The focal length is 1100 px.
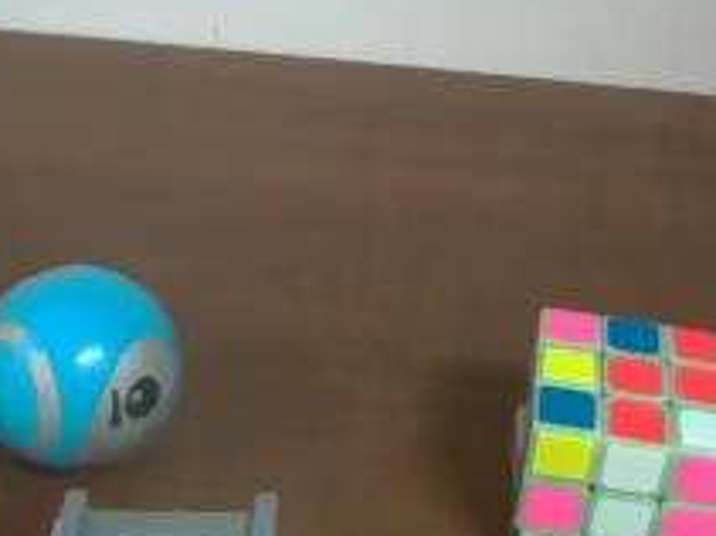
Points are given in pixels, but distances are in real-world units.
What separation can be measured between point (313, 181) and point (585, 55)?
0.20 meters

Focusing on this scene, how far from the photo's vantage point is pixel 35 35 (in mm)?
629

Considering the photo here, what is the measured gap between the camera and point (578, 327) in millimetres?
325

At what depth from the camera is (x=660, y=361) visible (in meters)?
0.31

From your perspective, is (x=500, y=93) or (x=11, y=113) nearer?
(x=11, y=113)

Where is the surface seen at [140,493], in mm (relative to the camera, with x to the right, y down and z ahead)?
(-64, 67, 341)

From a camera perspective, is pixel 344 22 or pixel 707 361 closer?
pixel 707 361

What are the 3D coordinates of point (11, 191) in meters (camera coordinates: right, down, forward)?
(-0.148, -0.034, 0.484)

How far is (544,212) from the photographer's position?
0.49 m

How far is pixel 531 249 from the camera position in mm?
467

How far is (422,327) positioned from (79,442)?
0.472 ft

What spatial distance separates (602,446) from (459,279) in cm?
16.6

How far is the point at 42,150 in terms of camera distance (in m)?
0.51

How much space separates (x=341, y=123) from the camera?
1.825ft

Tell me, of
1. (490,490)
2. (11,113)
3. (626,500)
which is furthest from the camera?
(11,113)

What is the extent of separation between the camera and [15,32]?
0.63 metres

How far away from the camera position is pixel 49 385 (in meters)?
0.31

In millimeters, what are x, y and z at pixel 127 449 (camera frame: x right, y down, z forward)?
(-66, 52, 330)

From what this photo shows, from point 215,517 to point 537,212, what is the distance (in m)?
0.28

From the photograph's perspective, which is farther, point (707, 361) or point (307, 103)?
point (307, 103)

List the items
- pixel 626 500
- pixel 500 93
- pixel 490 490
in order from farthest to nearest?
1. pixel 500 93
2. pixel 490 490
3. pixel 626 500

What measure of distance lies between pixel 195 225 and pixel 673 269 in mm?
202

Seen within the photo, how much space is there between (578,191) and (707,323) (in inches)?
4.25
